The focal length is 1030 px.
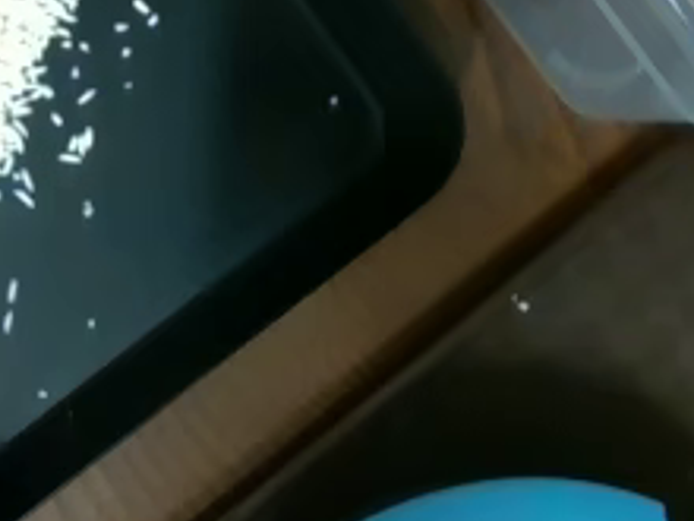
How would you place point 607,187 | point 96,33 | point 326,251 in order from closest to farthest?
point 96,33
point 326,251
point 607,187

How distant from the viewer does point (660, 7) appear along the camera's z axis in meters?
0.239

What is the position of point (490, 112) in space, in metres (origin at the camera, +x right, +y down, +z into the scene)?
(0.043, -0.047, 0.326)

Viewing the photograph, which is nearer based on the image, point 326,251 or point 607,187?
point 326,251

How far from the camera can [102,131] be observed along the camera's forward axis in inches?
11.43

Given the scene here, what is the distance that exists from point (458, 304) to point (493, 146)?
0.164 ft

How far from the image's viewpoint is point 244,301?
0.302m

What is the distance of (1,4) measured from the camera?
278mm

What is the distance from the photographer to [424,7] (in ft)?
1.040

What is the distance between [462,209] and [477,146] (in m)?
0.020

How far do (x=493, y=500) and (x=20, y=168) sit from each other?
170mm

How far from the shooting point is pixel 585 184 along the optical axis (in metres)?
0.338

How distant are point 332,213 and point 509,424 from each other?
0.087 meters

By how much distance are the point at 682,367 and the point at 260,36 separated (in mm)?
173

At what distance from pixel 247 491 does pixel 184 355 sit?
0.162 feet

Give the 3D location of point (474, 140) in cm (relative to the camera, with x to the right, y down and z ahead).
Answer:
(3.8, -3.8, 32.6)

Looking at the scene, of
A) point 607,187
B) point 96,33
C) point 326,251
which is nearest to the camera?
point 96,33

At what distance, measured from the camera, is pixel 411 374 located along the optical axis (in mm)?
325

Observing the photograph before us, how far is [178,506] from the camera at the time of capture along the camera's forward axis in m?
0.309

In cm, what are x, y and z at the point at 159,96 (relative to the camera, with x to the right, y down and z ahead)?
(-5.5, -4.8, 29.5)

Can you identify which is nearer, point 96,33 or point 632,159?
point 96,33

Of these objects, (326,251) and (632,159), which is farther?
(632,159)

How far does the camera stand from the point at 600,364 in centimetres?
34.4
